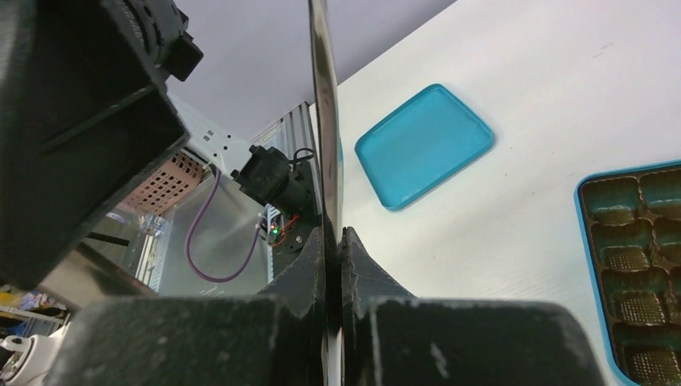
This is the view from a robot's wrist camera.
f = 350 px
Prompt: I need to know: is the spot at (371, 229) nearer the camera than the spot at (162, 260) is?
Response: yes

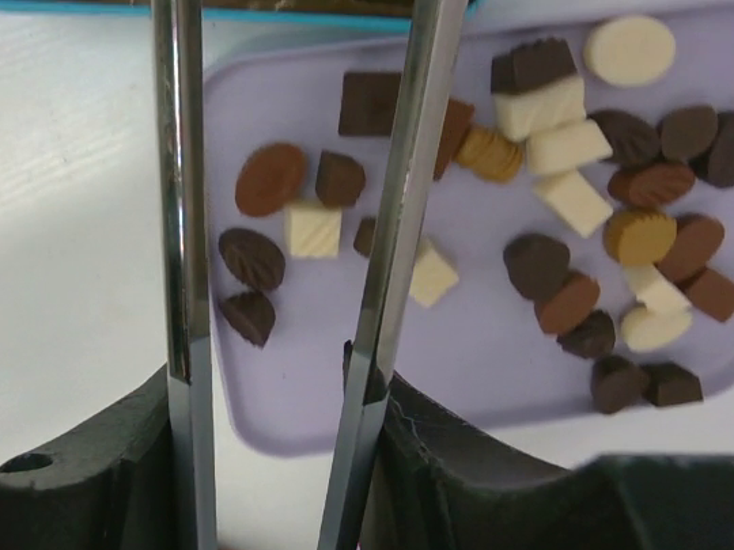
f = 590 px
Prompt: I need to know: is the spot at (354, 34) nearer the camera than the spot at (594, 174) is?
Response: yes

